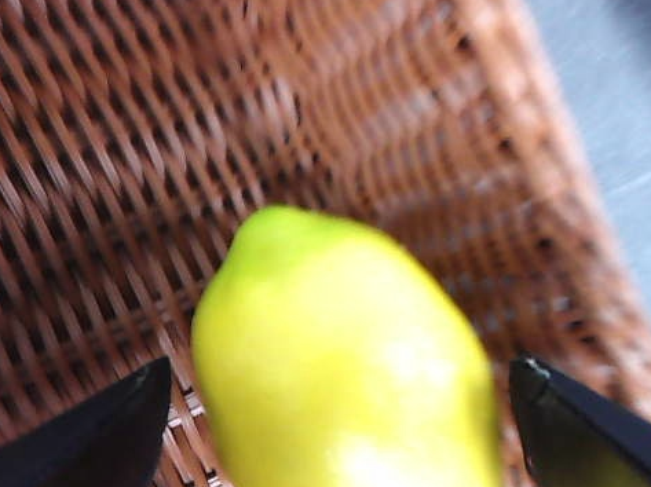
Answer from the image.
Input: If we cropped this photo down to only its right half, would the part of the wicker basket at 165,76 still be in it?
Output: no
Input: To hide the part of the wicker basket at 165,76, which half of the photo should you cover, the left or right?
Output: left
